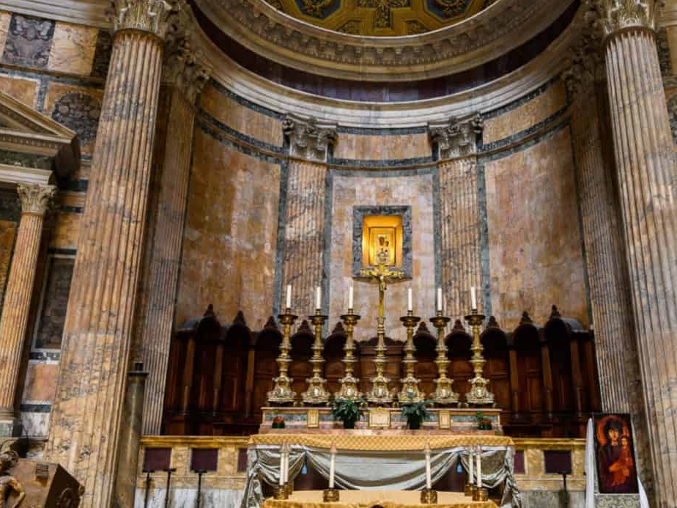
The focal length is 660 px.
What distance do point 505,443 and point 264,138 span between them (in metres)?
9.30

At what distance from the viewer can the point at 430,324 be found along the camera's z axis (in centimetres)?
1438

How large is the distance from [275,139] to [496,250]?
221 inches

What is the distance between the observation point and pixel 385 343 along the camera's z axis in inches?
539

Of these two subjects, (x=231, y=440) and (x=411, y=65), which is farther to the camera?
(x=411, y=65)

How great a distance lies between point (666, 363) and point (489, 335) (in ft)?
16.6

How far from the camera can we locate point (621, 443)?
23.1 ft

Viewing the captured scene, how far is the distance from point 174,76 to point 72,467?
687 centimetres

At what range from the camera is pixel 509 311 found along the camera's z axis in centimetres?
1349

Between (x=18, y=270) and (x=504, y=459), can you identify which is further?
(x=18, y=270)

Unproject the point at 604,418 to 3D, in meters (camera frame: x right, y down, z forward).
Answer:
(2.93, 1.78, 7.17)

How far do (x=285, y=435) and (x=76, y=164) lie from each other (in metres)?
6.16

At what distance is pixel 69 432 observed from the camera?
8.40 metres

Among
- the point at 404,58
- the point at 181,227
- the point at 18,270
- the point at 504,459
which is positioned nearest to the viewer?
the point at 504,459

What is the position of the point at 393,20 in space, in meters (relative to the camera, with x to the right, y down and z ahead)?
(1.48, -6.14, 16.81)

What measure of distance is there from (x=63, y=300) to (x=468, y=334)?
7563 millimetres

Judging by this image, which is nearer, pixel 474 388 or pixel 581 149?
pixel 474 388

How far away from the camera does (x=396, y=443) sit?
25.3 ft

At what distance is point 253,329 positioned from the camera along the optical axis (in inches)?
545

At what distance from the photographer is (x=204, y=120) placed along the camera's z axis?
13.5 meters

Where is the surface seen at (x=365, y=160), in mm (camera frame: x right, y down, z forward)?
(706, -2296, 15861)

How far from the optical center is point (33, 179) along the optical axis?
10.4m

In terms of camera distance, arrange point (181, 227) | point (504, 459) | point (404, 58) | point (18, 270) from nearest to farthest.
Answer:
point (504, 459) < point (18, 270) < point (181, 227) < point (404, 58)
